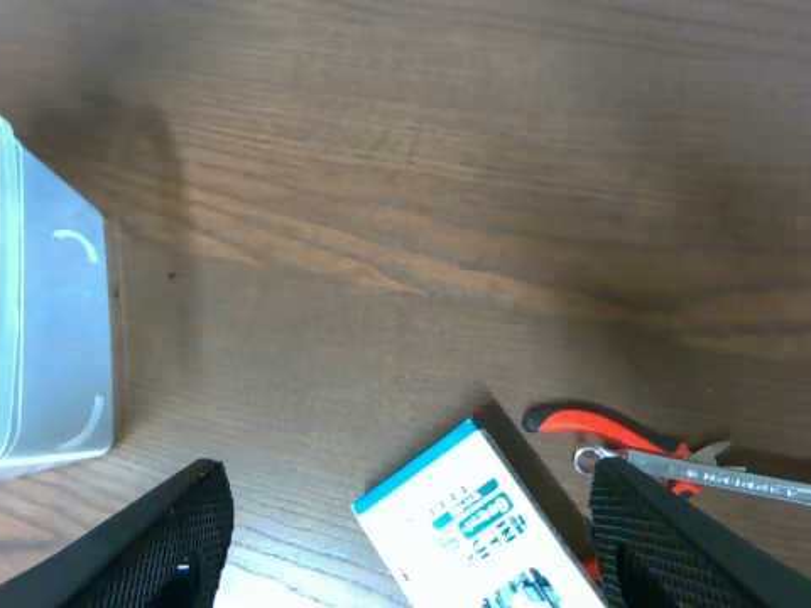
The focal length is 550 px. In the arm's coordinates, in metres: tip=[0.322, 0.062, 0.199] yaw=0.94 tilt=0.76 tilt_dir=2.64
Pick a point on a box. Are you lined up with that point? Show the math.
Box: pixel (470, 548)
Going straight down, the gripper lands at: (444, 491)
Offset right in the image ≈ 0.011 m
Offset up in the image ≈ -0.025 m
Image right, in the arm's axes = (cos(yaw), sin(yaw)) = (cos(0.94), sin(0.94)) = (0.590, 0.808)
Image up, in the arm's axes = (-sin(yaw), cos(yaw)) = (-0.808, 0.590)
Move = offset right · image right + offset up · image up = 0.011 · (0.590, 0.808) + (-0.025) · (-0.808, 0.590) = (0.027, -0.006) m
New position = tip + move = (0.322, 0.062) + (0.027, -0.006) = (0.349, 0.056) m
Length of the move = √(0.027² + (-0.006)²) = 0.028 m
Lined up (within 0.02 m)? 0.028 ≥ 0.02, so no
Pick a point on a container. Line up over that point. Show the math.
Container: pixel (27, 385)
Going straight down, the gripper lands at: (444, 491)
Offset right in the image ≈ -0.188 m
Offset up in the image ≈ 0.044 m
Image right, in the arm's axes = (cos(yaw), sin(yaw)) = (cos(0.94), sin(0.94)) = (0.590, 0.808)
Image up, in the arm's axes = (-sin(yaw), cos(yaw)) = (-0.808, 0.590)
Move = offset right · image right + offset up · image up = -0.188 · (0.590, 0.808) + 0.044 · (-0.808, 0.590) = (-0.146, -0.126) m
New position = tip + move = (0.322, 0.062) + (-0.146, -0.126) = (0.176, -0.064) m
Length of the move = √((-0.146)² + (-0.126)²) = 0.193 m
Lined up before moving (within 0.02 m)? 0.193 ≥ 0.02, so no
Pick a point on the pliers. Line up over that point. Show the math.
Pliers: pixel (558, 416)
Going straight down, the gripper lands at: (444, 491)
Offset right in the image ≈ 0.059 m
Offset up in the image ≈ 0.037 m
Image right, in the arm's axes = (cos(yaw), sin(yaw)) = (cos(0.94), sin(0.94)) = (0.590, 0.808)
Image up, in the arm's axes = (-sin(yaw), cos(yaw)) = (-0.808, 0.590)
Move = offset right · image right + offset up · image up = 0.059 · (0.590, 0.808) + 0.037 · (-0.808, 0.590) = (0.005, 0.070) m
New position = tip + move = (0.322, 0.062) + (0.005, 0.070) = (0.327, 0.132) m
Length of the move = √(0.005² + 0.070²) = 0.070 m
Lined up before moving (within 0.02 m)? 0.070 ≥ 0.02, so no
